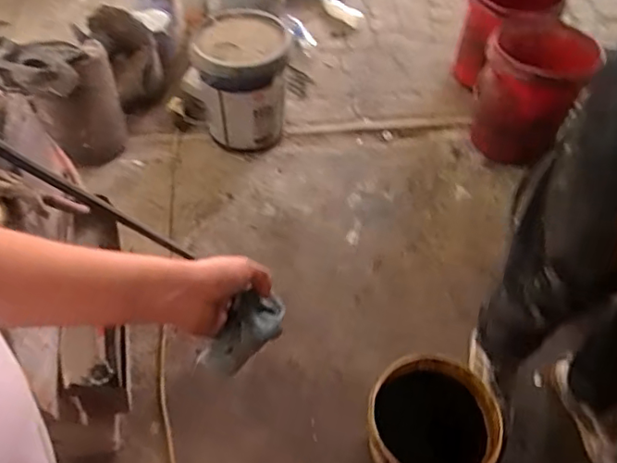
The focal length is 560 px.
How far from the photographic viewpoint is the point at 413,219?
63.97 inches

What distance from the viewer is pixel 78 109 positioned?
1.62 m

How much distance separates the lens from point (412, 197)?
1.77 metres

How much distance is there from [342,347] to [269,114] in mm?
712

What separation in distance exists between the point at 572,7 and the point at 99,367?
1823 millimetres

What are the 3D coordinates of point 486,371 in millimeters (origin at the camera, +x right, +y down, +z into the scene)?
(415, 326, 1354)

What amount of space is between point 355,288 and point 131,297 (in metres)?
1.11

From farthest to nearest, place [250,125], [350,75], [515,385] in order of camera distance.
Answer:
[350,75], [250,125], [515,385]

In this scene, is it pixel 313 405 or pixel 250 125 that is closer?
pixel 313 405

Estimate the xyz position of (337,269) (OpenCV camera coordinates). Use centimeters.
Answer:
(8.0, 10.3, 159.2)

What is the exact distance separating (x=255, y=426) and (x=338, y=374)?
0.780ft

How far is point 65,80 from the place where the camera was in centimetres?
150.6

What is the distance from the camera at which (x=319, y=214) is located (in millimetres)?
1688

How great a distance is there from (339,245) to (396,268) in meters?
0.18

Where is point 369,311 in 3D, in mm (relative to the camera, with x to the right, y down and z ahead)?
(161, 210, 1512)

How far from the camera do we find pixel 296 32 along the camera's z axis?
2.05 meters

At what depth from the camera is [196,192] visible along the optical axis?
5.642 ft

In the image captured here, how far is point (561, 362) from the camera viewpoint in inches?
54.55

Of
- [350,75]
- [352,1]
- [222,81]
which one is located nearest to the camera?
[222,81]

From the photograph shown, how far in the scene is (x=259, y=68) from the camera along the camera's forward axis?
1.49 metres

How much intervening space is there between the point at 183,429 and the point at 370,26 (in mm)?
1622

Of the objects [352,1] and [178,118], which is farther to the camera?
[352,1]
